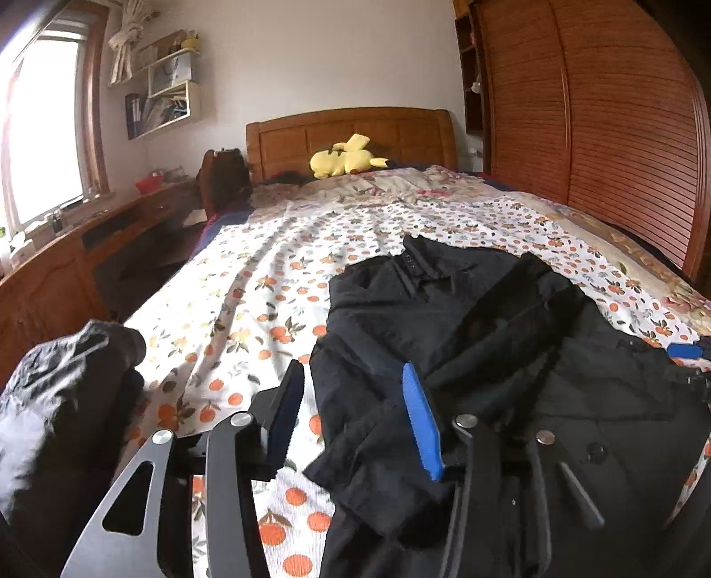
What distance is the surface at <267, 145> from the camera at? Report lengths in meters.
1.596

Which is farther from the spot the photo was taken from, the surface at <560, 270> or the surface at <324, 98>?
surface at <324, 98>

Compute the depth of the surface at <202, 174> in camera coordinates. Report lengths in meters.
0.978

